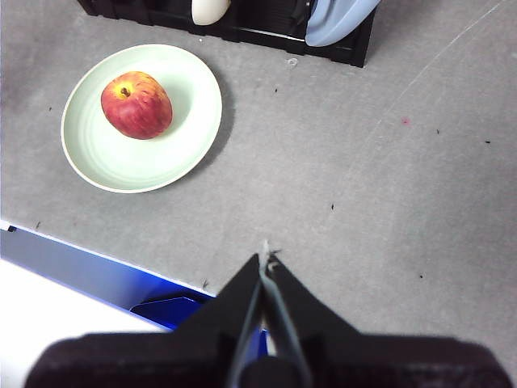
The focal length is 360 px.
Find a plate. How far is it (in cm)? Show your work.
Pixel: (119, 163)
Opposite edges: (66, 156), (215, 81)
Apparent size = √((215 - 66)² + (156 - 81)²) = 167 px
Physical size ≈ 19.8 cm
Depth = focal length · physical size / apparent size = 360 · 19.8 / 167 = 42.7 cm
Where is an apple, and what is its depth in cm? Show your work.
Pixel: (135, 103)
Opposite edges: (115, 127), (159, 84)
Apparent size = √((159 - 115)² + (127 - 84)²) = 62 px
Physical size ≈ 6.8 cm
Depth = focal length · physical size / apparent size = 360 · 6.8 / 62 = 39.5 cm
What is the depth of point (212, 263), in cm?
40.2
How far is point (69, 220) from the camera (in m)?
0.434
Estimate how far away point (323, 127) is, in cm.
43.6
